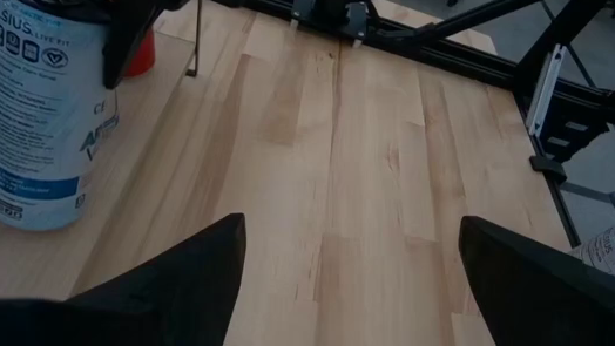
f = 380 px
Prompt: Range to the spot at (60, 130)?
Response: The distance between the lens and the spot at (60, 130) is 23.1 cm.

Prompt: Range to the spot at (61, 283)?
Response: The distance between the lens and the spot at (61, 283) is 26.8 cm.

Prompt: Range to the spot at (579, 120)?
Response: The distance between the lens and the spot at (579, 120) is 69.7 cm.

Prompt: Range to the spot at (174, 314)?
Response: The distance between the lens and the spot at (174, 314) is 6.3 cm.

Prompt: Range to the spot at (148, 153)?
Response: The distance between the lens and the spot at (148, 153) is 40.0 cm.

